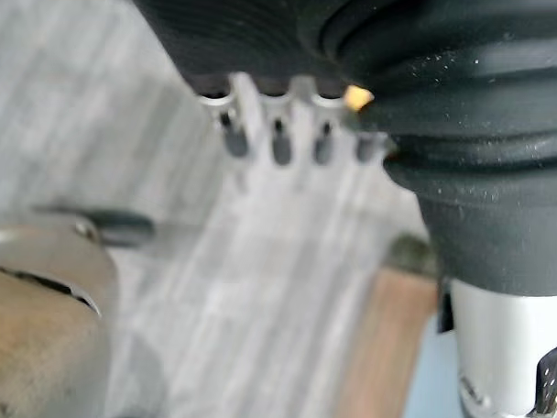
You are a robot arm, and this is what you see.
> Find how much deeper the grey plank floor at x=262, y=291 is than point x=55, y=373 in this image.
423 mm
